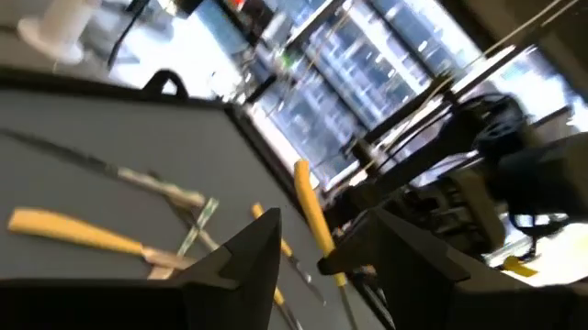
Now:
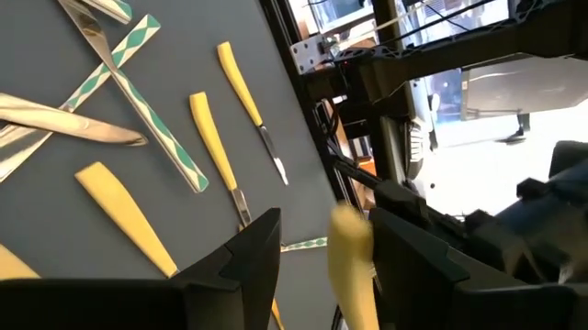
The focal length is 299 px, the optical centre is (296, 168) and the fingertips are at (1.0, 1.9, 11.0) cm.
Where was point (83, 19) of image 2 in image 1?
[182, 208]
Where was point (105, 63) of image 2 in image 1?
[194, 228]
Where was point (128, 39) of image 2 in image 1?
[204, 213]
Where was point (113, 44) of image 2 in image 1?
[197, 217]
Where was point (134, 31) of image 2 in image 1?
[206, 208]
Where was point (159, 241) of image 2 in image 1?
out of view
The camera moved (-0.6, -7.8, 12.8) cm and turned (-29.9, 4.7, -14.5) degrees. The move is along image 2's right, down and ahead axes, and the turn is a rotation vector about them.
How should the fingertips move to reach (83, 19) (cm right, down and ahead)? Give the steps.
Same point in image 1: (182, 208)
Lens distortion: small
Without the rotation = (182, 208) rotated by (29.9, -4.7, 14.5) degrees = (154, 6)
Disparity in x = 154 - 83 = 71 px
Pixels from centre = 154 - 296 = -142 px
Depth = (focal length * move right - pixels from centre * move ahead) / disparity = (299 * (-0.6) - (-142) * 12.8) / 71 = (-179.4 - (-1817.6)) / 71 = 1638.2 / 71 = 23.1 cm
Right of the camera ~ -16.8 cm
Down from the camera ~ -11.7 cm
Offset = (right, down, depth) - fingertips = (-16.8, -11.7, 23.1) - (1.0, 1.9, 11.0) = (-17.8, -13.6, 12.1) cm
Would closing now pinch that exact spot? no
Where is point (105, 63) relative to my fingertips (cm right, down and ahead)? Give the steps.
Same point in image 1: (194, 228)
Lens distortion: small
Without the rotation = (194, 228) rotated by (29.9, -4.7, 14.5) degrees = (167, 34)
Disparity in x = 167 - 105 = 62 px
Pixels from centre = 167 - 296 = -129 px
Depth = (focal length * move right - pixels from centre * move ahead) / disparity = (299 * (-0.6) - (-129) * 12.8) / 62 = (-179.4 - (-1651.2)) / 62 = 1471.8 / 62 = 23.7 cm
Right of the camera ~ -15.4 cm
Down from the camera ~ -8.4 cm
Offset = (right, down, depth) - fingertips = (-15.4, -8.4, 23.7) - (1.0, 1.9, 11.0) = (-16.4, -10.3, 12.7) cm
Would closing now pinch that exact spot? no
